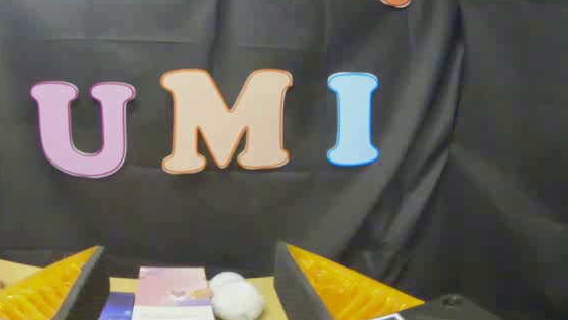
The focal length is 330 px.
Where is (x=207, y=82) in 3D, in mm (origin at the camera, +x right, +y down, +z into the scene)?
(-203, -240, 852)

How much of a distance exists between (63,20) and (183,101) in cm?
45.6

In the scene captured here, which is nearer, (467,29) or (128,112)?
(128,112)

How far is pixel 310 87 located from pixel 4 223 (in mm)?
1068

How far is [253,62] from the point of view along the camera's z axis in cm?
87.9

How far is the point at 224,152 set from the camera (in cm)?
90.4

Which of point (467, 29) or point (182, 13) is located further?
point (467, 29)

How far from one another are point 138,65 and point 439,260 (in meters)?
1.247

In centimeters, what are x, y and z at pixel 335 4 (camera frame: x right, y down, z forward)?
(18.7, -53.5, 91.6)

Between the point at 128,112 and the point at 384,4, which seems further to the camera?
the point at 384,4

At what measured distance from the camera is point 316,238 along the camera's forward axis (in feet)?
3.392

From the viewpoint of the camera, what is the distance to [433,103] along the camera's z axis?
1064mm

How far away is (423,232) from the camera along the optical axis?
1150 millimetres

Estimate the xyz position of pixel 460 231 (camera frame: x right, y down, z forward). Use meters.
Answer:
(0.635, 0.298, 1.020)

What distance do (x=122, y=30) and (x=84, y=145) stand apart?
390mm

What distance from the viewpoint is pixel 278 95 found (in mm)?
917

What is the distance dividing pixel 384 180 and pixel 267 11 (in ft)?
2.265

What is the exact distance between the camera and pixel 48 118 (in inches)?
29.37

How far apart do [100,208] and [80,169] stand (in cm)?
14.5

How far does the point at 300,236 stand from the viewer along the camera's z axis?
40.34 inches

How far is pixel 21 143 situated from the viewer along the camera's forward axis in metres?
0.731
